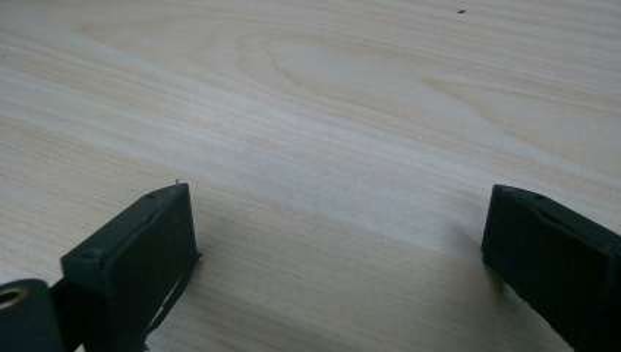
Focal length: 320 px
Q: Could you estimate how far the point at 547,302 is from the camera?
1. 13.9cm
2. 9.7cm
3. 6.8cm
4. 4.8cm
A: 3.
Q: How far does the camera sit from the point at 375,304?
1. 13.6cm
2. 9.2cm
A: 2.
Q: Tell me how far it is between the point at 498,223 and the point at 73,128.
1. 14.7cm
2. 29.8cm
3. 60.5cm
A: 1.
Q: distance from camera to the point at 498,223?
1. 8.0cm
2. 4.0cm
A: 1.
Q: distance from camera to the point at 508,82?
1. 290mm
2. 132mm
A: 2.
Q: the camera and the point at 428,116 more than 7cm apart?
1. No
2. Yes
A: 2.
